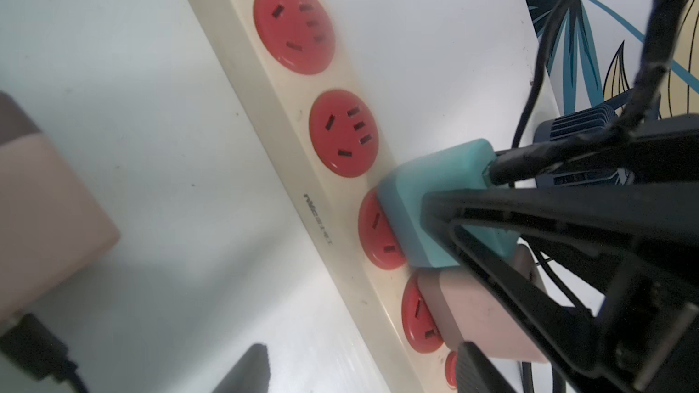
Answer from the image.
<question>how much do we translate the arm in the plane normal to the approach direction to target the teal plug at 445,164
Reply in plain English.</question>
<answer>Needs 0.032 meters right and 0.040 meters up to point at the teal plug at 445,164.</answer>
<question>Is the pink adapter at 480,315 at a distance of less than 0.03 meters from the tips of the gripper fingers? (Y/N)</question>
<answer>N</answer>
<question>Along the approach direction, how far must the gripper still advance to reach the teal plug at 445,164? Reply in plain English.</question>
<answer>Around 0.045 meters to go.</answer>
